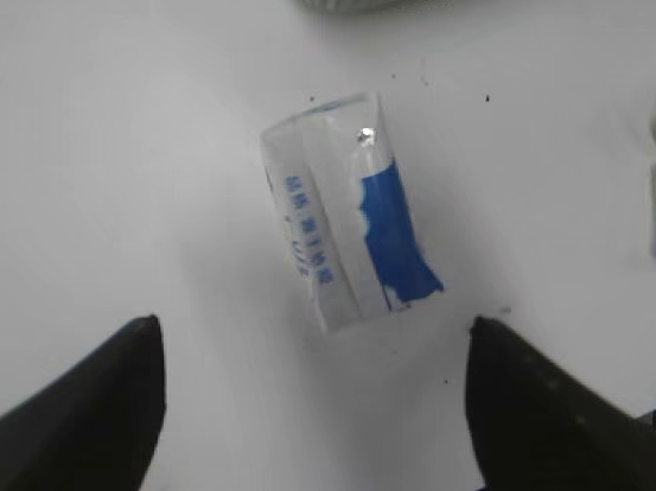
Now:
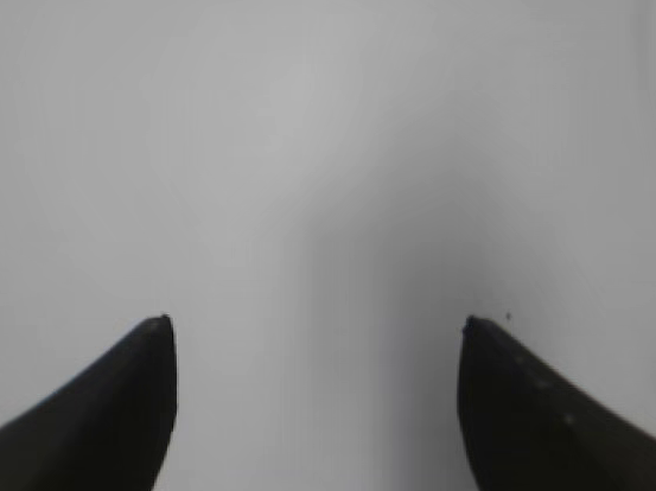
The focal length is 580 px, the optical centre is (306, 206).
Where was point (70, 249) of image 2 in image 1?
out of view
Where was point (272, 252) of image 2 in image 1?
out of view
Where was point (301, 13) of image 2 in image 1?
out of view
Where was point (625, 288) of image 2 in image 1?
[227, 261]
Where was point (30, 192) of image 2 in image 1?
out of view
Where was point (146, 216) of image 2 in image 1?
out of view
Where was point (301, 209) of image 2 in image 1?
out of view
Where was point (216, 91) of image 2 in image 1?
out of view
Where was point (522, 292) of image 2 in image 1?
[124, 312]
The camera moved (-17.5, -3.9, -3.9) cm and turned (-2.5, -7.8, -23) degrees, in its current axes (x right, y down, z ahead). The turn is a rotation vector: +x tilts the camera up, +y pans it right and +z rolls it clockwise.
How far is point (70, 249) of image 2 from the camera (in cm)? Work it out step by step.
Match in image 1: out of view, so can't triangulate
Depth by eye ≈ 34.8 cm
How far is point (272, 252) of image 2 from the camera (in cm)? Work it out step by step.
Match in image 1: out of view, so can't triangulate
Depth by eye ≈ 33.4 cm
